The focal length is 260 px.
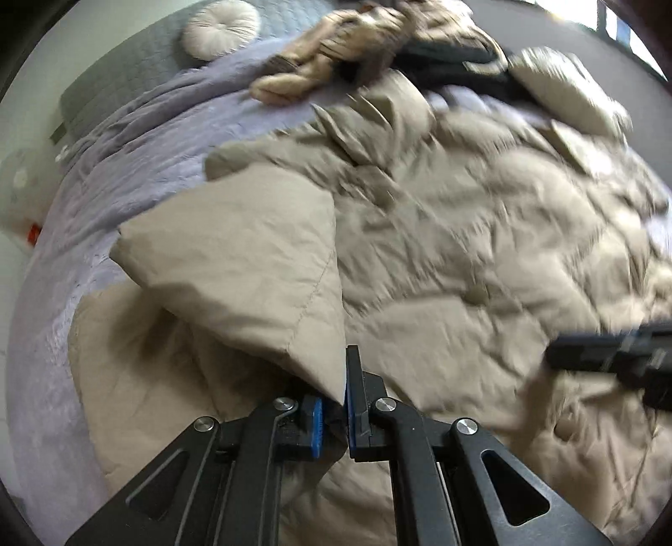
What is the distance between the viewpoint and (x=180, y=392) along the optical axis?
0.109m

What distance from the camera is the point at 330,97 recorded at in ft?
1.045

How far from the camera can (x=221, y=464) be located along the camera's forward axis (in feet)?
0.175

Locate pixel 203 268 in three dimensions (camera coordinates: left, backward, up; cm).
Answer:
(5.0, -9.0, 0.7)

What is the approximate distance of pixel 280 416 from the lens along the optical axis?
69 millimetres

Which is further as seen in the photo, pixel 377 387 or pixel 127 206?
pixel 127 206

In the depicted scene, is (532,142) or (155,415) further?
(532,142)

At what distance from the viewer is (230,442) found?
2.38 inches

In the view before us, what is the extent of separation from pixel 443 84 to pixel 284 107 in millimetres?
252

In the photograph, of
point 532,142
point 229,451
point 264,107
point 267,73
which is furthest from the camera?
point 267,73

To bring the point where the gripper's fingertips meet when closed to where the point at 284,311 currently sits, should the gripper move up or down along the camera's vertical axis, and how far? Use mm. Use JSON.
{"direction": "up", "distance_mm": 26}

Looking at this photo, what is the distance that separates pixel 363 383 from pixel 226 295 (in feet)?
0.190

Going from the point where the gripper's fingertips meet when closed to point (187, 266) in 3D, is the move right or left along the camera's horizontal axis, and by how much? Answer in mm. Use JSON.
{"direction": "left", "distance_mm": 57}

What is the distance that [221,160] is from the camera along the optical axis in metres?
0.179

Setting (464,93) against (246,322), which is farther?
(464,93)

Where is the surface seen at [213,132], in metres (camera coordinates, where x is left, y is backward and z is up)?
(0.199, -0.335, 0.252)

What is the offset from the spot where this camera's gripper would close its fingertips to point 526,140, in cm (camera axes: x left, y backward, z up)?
(-21.7, -6.7, 20.0)

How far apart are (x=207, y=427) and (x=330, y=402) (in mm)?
41

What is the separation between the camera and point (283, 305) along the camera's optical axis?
0.092 meters

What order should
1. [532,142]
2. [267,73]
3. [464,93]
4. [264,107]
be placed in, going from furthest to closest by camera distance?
[267,73]
[264,107]
[464,93]
[532,142]

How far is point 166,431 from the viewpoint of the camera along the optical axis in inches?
3.84

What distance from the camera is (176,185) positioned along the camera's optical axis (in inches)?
10.41

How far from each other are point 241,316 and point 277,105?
409mm

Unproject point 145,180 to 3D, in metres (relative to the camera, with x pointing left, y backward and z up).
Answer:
(0.295, -0.298, 0.164)

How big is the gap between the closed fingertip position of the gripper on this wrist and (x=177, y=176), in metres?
0.312

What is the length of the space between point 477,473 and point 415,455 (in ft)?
0.056

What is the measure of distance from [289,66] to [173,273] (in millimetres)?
553
